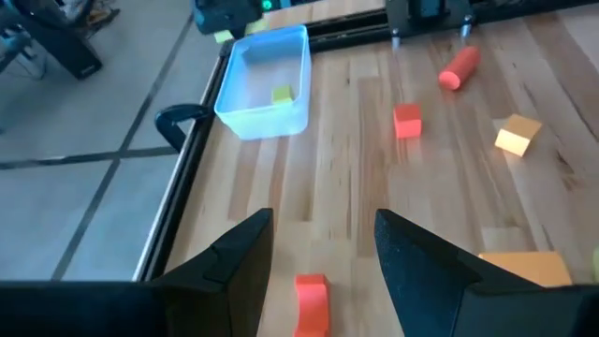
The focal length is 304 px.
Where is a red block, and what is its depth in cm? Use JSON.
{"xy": [311, 301], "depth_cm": 29.2}
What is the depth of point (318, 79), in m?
0.505
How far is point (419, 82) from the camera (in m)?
0.441
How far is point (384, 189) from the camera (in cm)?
36.0
